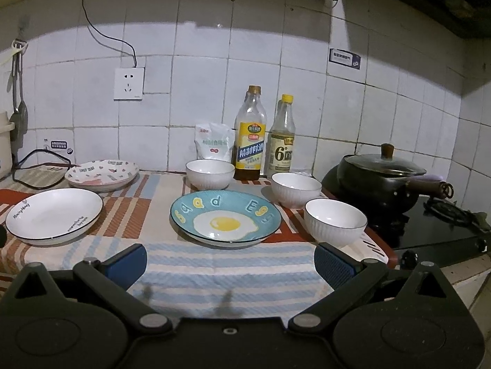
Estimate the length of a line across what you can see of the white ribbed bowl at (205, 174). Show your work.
Real size ≈ 10.7 cm
Edges: (187, 174), (233, 174)
Size in the image = 233 - 187 = 46 px
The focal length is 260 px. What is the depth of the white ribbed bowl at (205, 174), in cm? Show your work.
Depth = focal length · real size / size in the image = 260 · 10.7 / 46 = 60.5 cm
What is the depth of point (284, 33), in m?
0.651
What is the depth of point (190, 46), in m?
0.639
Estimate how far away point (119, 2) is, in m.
0.558
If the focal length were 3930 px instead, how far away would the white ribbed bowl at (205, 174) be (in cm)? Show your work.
Depth = focal length · real size / size in the image = 3930 · 10.7 / 46 = 914.2 cm
